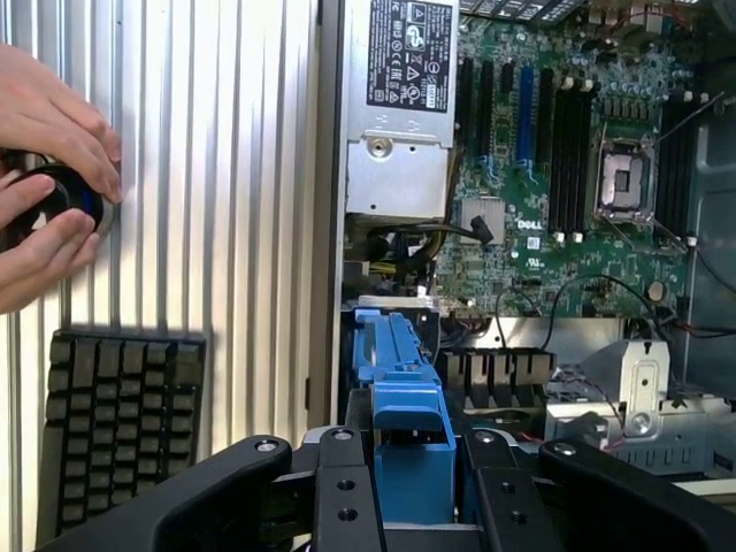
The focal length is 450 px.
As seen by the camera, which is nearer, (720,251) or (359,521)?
(359,521)

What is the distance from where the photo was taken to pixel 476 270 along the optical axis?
45.2 cm

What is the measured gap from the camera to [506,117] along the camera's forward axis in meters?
0.444

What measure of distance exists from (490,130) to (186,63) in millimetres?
291

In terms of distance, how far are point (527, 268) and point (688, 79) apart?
0.270m

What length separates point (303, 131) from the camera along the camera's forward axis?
1.427 feet

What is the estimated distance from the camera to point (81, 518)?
0.392 metres

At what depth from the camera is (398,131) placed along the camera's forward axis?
27.6 centimetres

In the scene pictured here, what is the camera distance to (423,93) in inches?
10.89

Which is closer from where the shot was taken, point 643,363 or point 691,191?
point 643,363

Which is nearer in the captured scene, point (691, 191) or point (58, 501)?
point (58, 501)

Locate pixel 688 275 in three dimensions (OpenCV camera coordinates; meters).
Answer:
(0.355, -0.006, 0.495)

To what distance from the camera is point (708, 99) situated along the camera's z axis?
1.543 feet

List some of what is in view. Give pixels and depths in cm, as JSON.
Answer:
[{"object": "keyboard", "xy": [114, 424], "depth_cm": 39.1}, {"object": "blue carrier", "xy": [405, 403], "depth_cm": 11.9}]

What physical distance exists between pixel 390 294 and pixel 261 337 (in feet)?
0.624

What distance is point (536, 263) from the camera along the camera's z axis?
46.3 cm

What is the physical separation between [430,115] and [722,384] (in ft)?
1.383

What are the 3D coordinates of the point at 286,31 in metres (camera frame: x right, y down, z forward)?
(-0.076, -0.237, 0.426)
